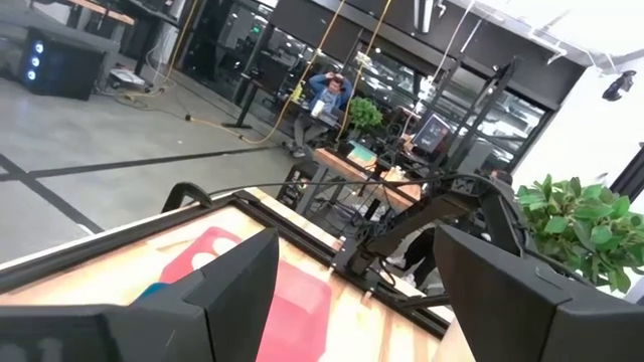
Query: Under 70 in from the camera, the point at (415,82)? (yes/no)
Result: No
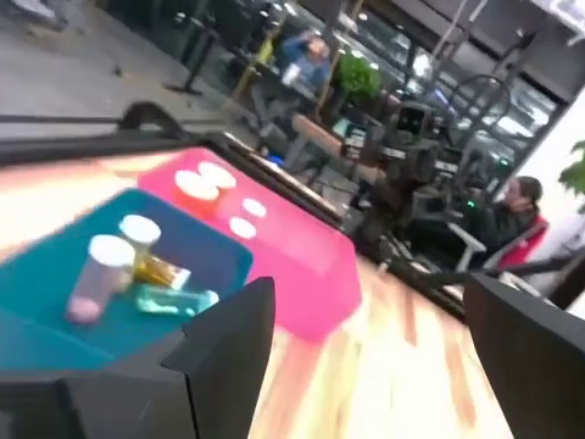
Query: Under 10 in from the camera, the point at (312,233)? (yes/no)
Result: No
